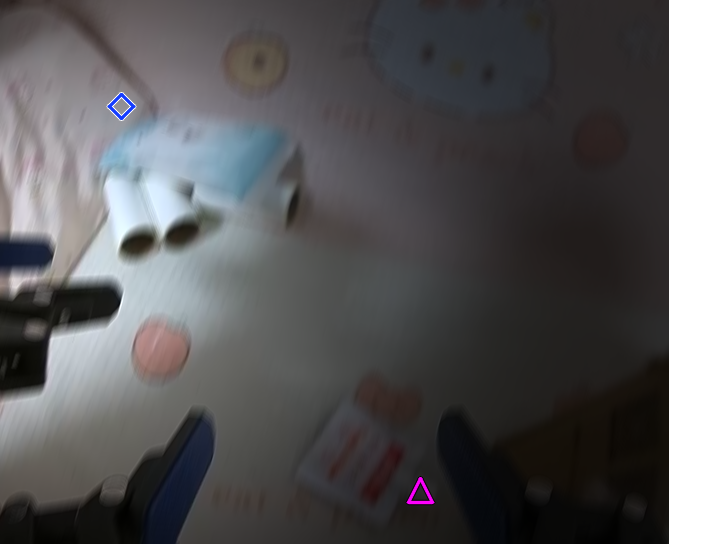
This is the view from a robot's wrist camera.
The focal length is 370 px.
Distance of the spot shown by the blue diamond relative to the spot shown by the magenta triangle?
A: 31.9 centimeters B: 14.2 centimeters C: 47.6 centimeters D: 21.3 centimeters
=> C: 47.6 centimeters
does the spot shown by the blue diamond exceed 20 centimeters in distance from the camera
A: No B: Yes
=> B: Yes
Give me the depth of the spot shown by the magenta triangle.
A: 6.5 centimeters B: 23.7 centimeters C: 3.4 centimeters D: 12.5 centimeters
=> B: 23.7 centimeters
